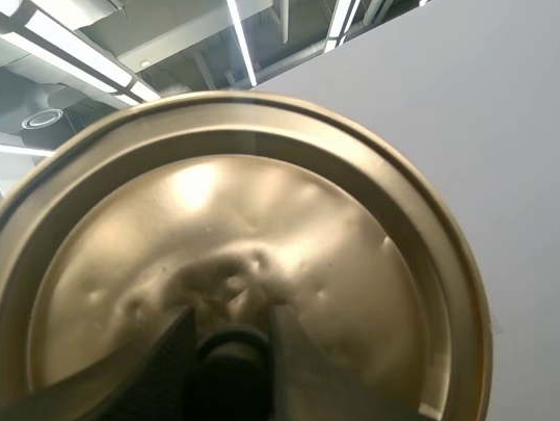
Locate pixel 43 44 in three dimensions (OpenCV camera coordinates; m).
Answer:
(-0.713, -0.500, 1.206)

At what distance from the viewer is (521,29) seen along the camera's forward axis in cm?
49.7

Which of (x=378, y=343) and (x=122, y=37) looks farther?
(x=122, y=37)

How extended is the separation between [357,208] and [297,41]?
13.533 feet

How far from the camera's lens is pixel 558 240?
1.446 feet

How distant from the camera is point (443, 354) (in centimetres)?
14.2

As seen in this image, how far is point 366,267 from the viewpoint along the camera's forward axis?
0.145 m

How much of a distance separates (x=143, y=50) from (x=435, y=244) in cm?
321.8

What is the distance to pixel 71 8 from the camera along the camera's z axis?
7.423 feet

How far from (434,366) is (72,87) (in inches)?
103.58

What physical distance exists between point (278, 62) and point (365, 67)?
3.800m

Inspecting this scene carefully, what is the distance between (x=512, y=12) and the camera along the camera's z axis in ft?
1.645

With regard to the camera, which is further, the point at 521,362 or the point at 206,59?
the point at 206,59

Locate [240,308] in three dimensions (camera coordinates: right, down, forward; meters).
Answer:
(-0.014, 0.034, 0.138)

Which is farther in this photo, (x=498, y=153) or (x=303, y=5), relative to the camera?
(x=303, y=5)

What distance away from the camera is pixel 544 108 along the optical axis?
475mm

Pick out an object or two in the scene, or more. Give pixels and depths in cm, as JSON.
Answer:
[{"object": "gold lid", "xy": [217, 275], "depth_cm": 13.9}]

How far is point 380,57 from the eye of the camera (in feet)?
1.672
